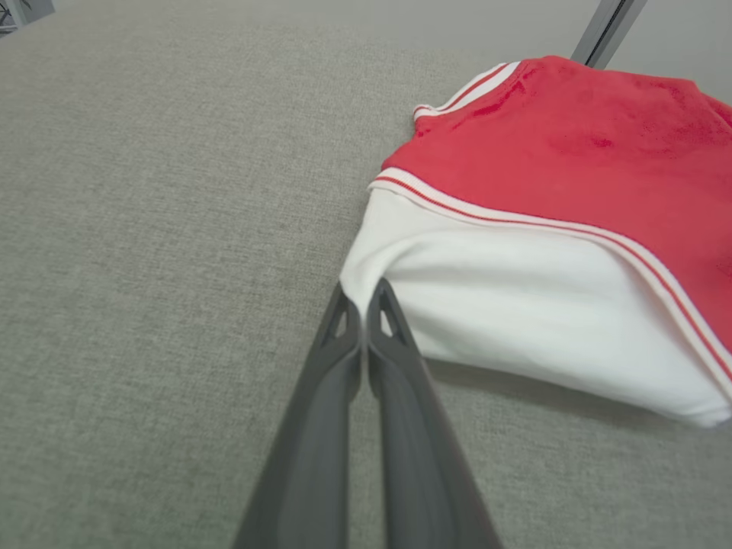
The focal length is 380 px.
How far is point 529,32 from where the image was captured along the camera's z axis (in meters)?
0.583

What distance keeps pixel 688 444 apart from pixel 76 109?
1.089 ft

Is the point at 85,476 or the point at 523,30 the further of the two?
the point at 523,30

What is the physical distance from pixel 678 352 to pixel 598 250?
4.4cm

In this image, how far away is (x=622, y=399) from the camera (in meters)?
0.125

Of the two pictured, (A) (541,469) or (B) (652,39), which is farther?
(B) (652,39)

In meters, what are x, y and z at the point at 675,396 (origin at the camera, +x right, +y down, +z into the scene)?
(0.101, 0.040, 0.118)

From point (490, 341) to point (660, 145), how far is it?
0.195 meters

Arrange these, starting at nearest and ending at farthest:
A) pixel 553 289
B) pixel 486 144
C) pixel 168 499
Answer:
pixel 168 499 < pixel 553 289 < pixel 486 144

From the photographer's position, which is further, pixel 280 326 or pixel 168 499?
pixel 280 326

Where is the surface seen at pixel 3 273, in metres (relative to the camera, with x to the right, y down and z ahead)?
(-0.141, 0.000, 0.142)

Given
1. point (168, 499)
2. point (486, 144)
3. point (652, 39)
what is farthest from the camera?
point (652, 39)

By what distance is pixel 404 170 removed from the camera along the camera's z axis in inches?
6.94

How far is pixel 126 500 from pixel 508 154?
21.9 cm

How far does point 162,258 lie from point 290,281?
0.173ft

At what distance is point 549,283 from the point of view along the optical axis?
0.435 feet

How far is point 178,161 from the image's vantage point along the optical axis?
18.3 cm

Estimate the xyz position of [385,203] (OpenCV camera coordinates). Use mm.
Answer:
(8, -30, 156)

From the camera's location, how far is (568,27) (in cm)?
56.9

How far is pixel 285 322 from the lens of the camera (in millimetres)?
144

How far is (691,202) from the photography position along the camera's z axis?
0.189 m

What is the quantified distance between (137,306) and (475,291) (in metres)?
0.124

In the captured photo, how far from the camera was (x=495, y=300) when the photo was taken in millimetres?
131
